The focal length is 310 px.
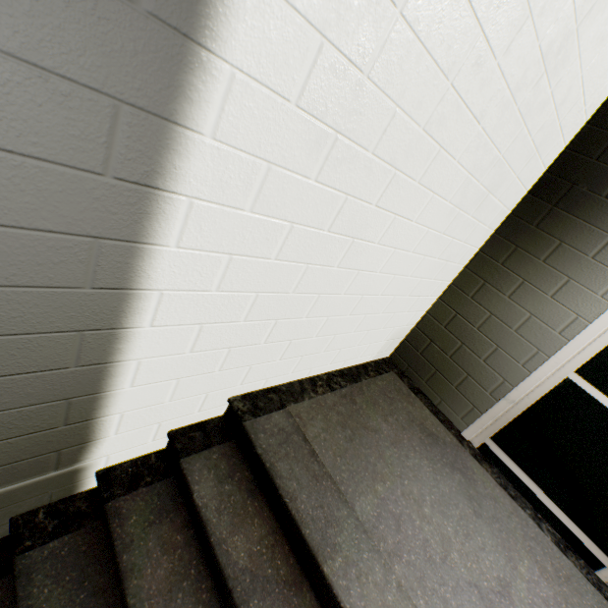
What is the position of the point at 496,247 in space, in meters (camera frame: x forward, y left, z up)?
(2.46, -1.51, 0.44)

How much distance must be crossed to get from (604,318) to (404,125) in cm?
194

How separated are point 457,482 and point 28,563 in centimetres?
234

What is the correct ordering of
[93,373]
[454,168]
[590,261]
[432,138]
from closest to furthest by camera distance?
[93,373] < [432,138] < [454,168] < [590,261]

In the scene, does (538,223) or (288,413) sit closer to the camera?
(288,413)

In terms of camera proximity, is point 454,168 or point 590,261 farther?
point 590,261

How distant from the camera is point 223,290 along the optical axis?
1.21 meters

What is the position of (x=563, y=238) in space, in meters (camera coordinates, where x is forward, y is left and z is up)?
(2.18, -1.80, 0.46)

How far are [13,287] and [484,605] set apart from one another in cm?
233

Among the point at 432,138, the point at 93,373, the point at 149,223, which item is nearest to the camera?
the point at 149,223

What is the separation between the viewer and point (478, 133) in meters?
1.48

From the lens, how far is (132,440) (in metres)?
1.53

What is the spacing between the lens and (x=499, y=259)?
8.03 ft

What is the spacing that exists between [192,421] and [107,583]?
0.72 meters

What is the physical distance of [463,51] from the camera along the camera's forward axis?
1108mm

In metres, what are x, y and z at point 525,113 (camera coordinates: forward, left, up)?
(1.60, -1.12, 0.97)

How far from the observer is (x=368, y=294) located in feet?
6.39

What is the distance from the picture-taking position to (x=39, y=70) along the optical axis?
0.58 m

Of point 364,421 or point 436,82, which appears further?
point 364,421

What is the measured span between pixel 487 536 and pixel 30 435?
2409 millimetres

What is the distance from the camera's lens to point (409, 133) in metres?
1.22

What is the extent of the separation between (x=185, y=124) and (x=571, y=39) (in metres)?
1.79

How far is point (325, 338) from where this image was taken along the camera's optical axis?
2012 mm
